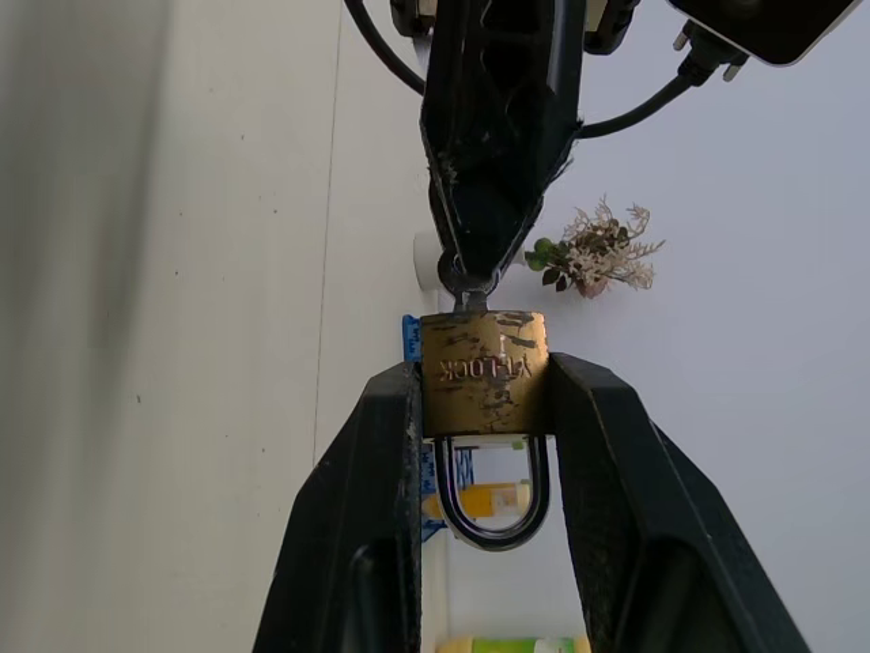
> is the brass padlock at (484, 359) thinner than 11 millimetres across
no
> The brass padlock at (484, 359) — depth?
approx. 97 millimetres
